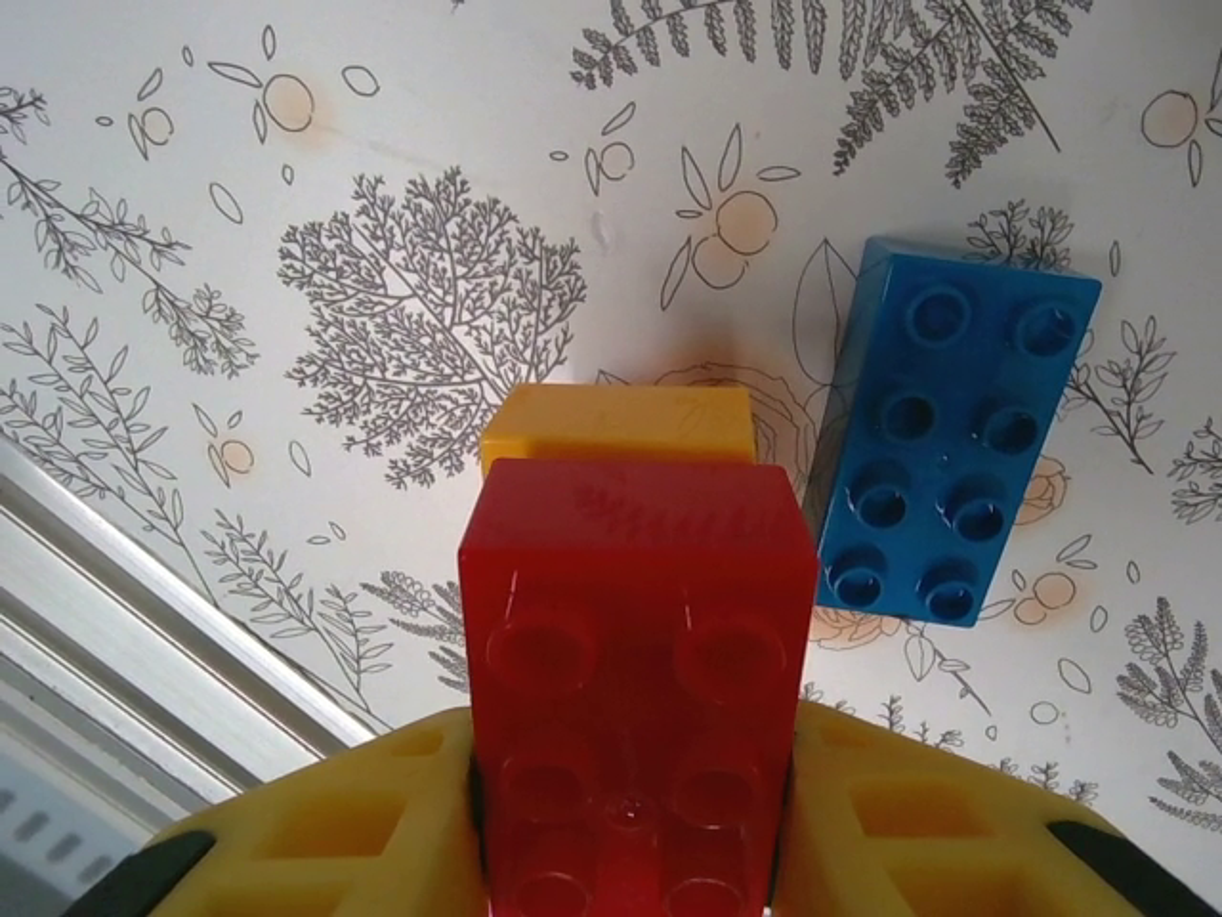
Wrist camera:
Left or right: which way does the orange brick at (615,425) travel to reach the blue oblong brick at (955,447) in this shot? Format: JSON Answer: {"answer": "right"}
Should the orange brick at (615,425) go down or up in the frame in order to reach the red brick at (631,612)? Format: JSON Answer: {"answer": "down"}
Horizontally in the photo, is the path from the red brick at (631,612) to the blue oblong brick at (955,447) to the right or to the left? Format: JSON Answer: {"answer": "right"}
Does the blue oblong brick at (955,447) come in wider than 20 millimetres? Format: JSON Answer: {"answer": true}
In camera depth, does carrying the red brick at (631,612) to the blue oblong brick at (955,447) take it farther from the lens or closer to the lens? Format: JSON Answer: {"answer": "farther"}
